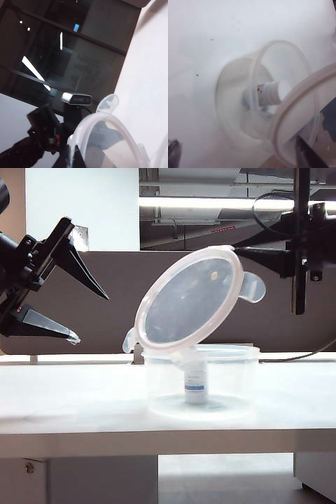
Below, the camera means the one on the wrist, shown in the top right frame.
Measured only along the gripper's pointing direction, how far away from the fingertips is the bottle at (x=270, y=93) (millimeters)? Something like 137 mm.
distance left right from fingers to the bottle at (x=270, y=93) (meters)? Should be 0.030 m right.
